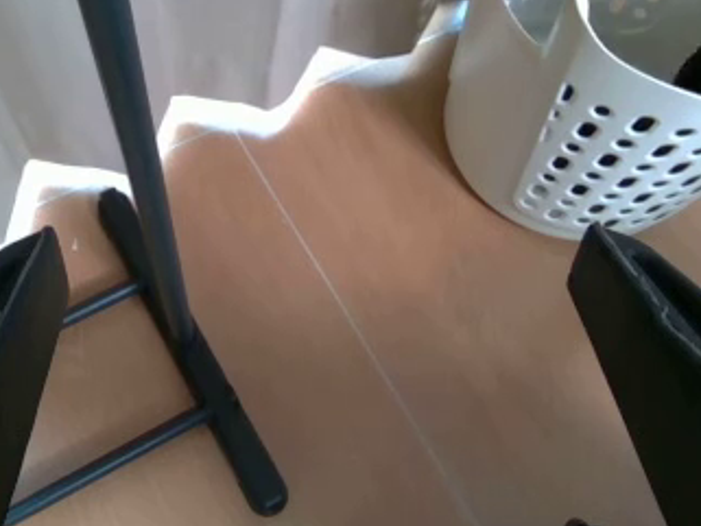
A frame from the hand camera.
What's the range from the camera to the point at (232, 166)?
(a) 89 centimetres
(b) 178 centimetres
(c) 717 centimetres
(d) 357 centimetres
a
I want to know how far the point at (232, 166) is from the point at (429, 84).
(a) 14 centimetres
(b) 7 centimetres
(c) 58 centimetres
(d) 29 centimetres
d
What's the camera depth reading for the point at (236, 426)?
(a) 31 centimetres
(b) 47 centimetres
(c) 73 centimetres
c
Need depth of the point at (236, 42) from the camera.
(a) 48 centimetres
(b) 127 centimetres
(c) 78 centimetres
c
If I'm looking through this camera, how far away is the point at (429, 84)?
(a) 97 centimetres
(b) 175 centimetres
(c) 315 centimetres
a
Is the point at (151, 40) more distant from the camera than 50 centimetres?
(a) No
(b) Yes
b
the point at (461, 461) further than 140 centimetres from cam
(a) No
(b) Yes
a
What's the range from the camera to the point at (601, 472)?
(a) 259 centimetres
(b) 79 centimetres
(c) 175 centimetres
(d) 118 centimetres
b
